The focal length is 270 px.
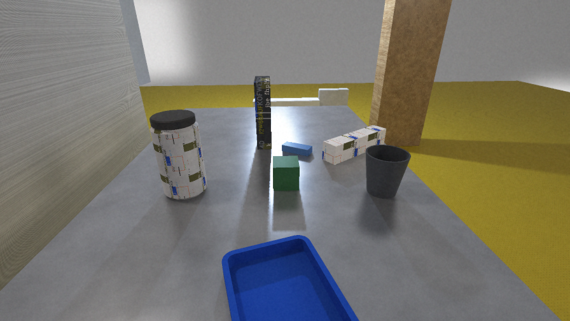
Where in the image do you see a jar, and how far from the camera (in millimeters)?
(179, 153), 459 millimeters

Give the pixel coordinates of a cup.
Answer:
(383, 171)

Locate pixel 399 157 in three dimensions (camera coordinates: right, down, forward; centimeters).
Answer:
(21.4, -0.5, 51.1)

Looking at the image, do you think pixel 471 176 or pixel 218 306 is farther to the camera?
pixel 471 176

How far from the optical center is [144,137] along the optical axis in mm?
1060

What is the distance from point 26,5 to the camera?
559 millimetres

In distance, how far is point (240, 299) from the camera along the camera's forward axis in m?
0.316

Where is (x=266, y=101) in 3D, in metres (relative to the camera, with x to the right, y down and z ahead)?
(-0.045, -0.140, 0.653)

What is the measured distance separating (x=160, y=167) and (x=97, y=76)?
0.508 metres

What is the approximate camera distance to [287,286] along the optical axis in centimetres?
33.1

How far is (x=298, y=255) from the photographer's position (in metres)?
0.376

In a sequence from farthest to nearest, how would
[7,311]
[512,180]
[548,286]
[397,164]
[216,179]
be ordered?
[512,180] → [548,286] → [216,179] → [397,164] → [7,311]

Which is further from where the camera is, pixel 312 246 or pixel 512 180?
pixel 512 180

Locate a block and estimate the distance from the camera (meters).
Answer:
[297,148], 0.672 meters

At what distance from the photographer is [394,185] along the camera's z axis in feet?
1.595

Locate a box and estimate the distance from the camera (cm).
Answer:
[263,112], 66.4 cm

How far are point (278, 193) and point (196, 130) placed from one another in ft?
0.612

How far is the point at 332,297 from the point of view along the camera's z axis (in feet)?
1.019

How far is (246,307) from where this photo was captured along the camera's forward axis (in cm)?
30.6

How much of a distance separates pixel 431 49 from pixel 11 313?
93.25 inches

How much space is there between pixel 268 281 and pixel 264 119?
0.418m
